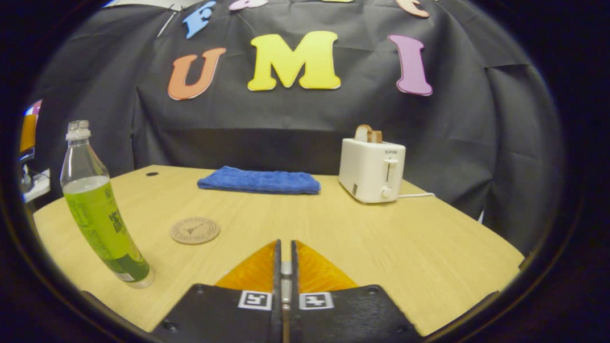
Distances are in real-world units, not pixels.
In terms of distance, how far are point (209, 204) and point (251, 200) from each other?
105 millimetres

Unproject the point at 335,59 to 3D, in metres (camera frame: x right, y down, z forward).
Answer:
(0.123, -0.472, 0.548)

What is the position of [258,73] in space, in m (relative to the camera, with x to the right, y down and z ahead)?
(-0.174, -0.434, 0.592)

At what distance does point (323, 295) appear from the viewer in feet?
0.23

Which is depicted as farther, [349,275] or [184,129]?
[184,129]

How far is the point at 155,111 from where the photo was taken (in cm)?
63.2

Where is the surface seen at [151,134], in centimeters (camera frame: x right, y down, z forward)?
(-79.8, -21.8, 67.3)

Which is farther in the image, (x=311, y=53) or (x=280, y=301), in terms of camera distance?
(x=311, y=53)

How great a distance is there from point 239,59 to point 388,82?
0.60 metres

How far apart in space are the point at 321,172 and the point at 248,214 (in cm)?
37.5

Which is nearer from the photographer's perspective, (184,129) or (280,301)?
(280,301)

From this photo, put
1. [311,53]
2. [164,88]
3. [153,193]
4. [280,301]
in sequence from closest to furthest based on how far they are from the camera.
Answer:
[280,301]
[153,193]
[311,53]
[164,88]

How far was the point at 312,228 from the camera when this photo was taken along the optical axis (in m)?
0.32

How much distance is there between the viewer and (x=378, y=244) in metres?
0.26

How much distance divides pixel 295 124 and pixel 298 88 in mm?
153

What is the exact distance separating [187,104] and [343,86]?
0.66 m

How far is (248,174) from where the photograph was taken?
0.57 m

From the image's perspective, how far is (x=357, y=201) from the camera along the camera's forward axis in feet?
1.49

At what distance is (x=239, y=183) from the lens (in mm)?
484

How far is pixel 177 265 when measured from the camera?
165 mm

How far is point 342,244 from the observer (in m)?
0.27

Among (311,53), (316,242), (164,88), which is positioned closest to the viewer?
(316,242)

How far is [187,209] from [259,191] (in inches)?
8.10
